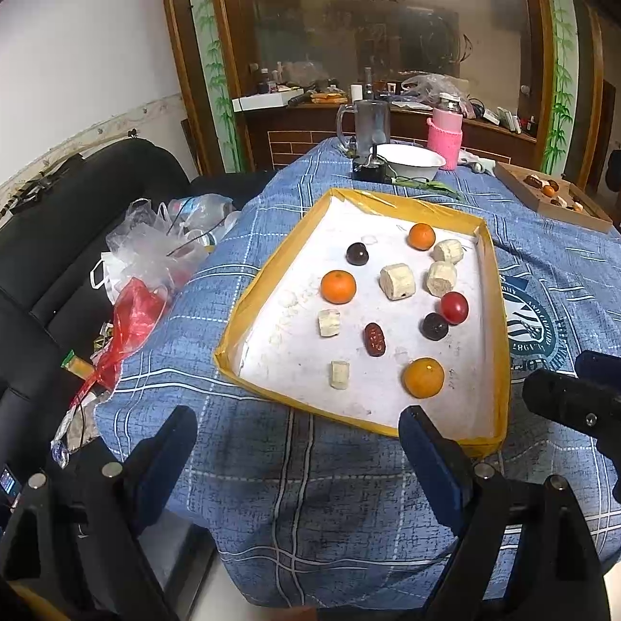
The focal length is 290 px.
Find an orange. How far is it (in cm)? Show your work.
Location: (337, 285)
Edges: (320, 287), (356, 287)
Span in pixels = 356 - 320 = 36 px
True span ≈ 3.5 cm
Distance from the camera = focal length × true span / span in pixels = 290 × 3.5 / 36 = 28.2 cm
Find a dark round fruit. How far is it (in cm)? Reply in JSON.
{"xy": [433, 324], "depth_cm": 24.4}
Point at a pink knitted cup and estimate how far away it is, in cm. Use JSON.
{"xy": [446, 143], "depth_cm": 47.5}
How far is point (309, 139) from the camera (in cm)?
95.6
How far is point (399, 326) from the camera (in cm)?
26.5
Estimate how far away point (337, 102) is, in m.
0.798
